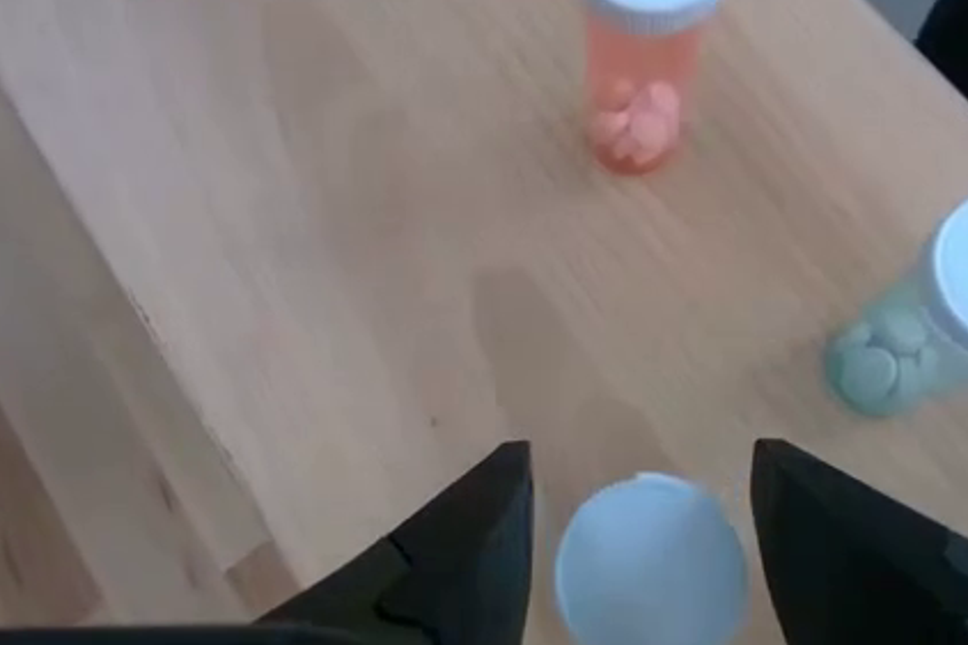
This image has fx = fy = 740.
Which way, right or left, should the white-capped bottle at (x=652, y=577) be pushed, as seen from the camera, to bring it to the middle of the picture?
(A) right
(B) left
(B)
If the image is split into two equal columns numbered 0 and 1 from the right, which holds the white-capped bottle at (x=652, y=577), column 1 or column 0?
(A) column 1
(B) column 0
(B)
